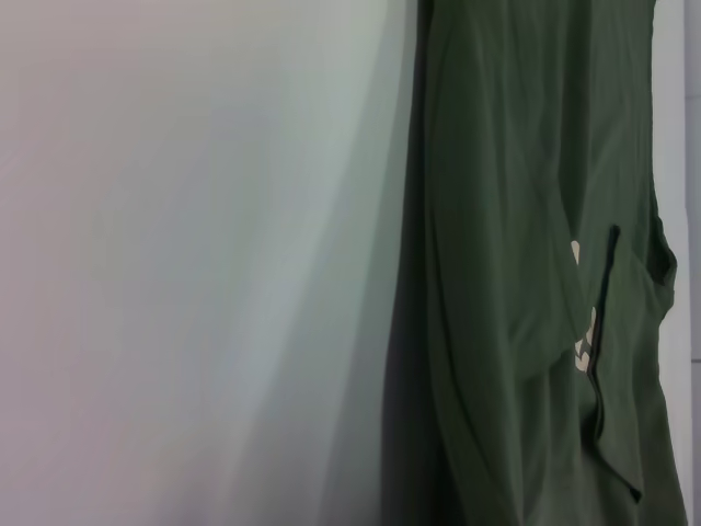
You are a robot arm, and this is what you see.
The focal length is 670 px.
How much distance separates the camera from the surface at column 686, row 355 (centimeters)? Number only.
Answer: 81.0
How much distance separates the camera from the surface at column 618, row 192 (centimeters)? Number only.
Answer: 50.4
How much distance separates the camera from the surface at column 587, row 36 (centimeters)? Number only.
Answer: 41.8
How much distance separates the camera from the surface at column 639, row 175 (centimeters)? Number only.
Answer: 58.2
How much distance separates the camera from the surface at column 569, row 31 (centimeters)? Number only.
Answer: 40.2
